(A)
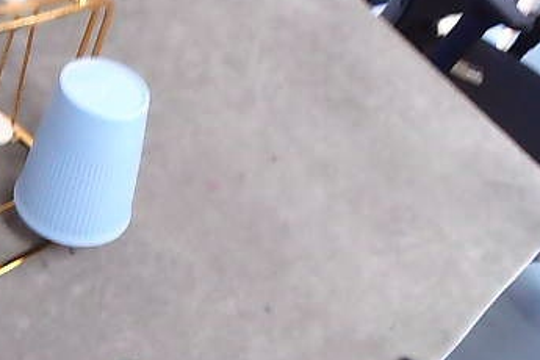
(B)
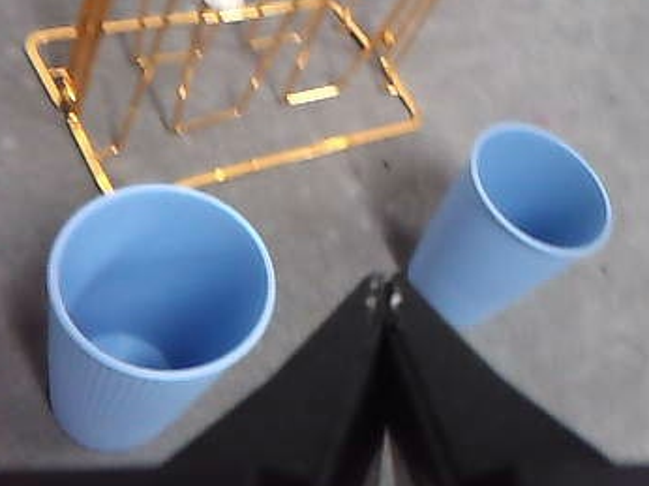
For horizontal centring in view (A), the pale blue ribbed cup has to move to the right.
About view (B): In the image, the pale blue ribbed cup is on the left.
